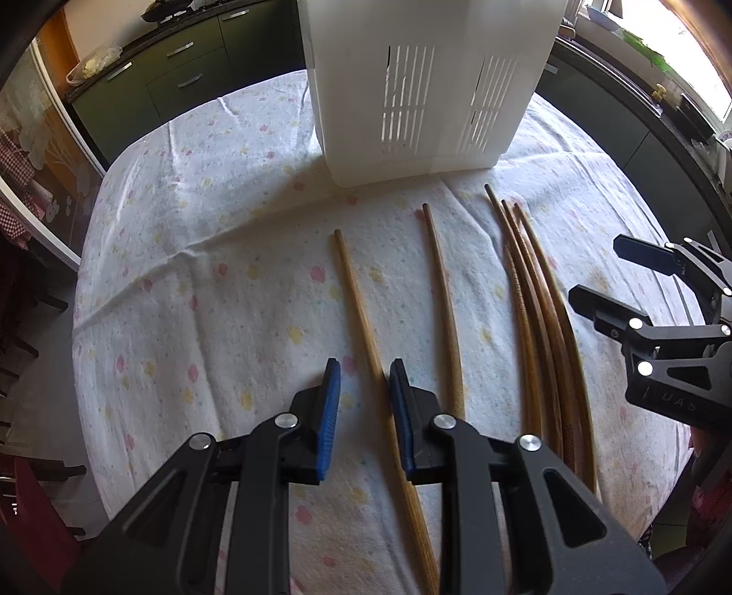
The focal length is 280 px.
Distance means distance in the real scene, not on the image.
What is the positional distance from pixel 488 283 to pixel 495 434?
8.1cm

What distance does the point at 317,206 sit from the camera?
0.166m

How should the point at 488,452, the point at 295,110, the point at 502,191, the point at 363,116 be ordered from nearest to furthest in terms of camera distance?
1. the point at 488,452
2. the point at 363,116
3. the point at 502,191
4. the point at 295,110

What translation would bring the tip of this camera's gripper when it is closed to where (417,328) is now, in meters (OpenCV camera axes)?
(0.027, -0.021, 0.007)

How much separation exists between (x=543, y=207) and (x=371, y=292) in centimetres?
15.1

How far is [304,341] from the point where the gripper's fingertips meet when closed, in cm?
3.2

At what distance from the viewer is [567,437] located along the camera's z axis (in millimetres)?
110

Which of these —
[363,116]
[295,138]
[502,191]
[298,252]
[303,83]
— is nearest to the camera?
[363,116]

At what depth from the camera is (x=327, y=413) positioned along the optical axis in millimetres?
83

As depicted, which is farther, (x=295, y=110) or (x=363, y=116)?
(x=295, y=110)

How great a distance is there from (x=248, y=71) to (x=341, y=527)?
1863mm

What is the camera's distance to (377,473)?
111 millimetres

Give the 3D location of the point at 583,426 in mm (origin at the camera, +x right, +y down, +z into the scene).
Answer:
(122, 70, 109)

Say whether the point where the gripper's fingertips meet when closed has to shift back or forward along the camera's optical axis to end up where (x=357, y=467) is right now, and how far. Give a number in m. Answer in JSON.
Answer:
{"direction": "back", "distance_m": 0.019}

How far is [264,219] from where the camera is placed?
162mm

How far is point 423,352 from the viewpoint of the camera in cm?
13.3

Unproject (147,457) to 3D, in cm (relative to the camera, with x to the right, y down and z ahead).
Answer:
(-12.3, 9.0, 10.5)

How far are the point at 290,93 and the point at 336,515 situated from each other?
35.3 centimetres

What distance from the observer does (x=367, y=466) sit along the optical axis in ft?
0.368

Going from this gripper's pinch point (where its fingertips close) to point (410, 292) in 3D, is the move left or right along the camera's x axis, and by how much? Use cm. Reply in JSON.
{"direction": "right", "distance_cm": 2.5}

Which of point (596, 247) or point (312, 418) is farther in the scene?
point (596, 247)

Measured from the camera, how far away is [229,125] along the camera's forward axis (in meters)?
0.213

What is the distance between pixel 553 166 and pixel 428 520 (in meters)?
0.282

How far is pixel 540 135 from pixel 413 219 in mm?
211

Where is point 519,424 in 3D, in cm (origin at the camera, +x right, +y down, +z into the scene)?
(8.0, 6.4, 11.8)

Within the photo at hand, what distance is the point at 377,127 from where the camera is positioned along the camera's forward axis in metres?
0.132

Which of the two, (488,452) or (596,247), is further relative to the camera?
(596,247)
